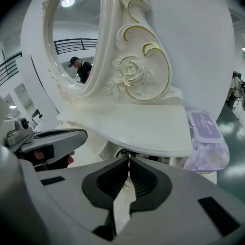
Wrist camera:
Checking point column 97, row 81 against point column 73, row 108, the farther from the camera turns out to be point column 73, row 108.
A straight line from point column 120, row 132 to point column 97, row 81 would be 180 mm long.
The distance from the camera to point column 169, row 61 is 97 mm.
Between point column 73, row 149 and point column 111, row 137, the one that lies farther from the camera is point column 111, row 137.
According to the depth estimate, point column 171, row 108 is 154 mm from the camera.
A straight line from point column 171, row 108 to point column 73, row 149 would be 219 mm long.
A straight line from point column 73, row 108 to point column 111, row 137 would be 470 mm long.
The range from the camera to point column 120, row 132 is 151 mm.
